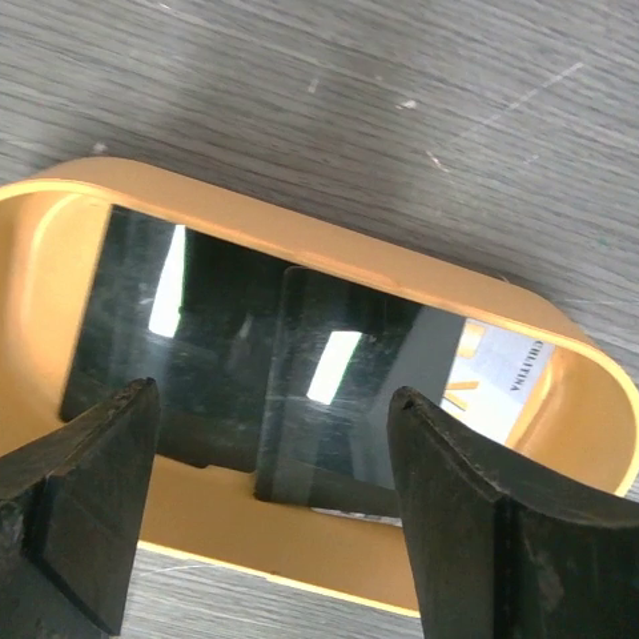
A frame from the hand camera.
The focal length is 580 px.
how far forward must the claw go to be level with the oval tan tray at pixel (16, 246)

0.042 meters.

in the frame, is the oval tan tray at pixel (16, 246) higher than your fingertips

Yes.

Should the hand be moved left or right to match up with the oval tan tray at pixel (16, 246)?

Left.

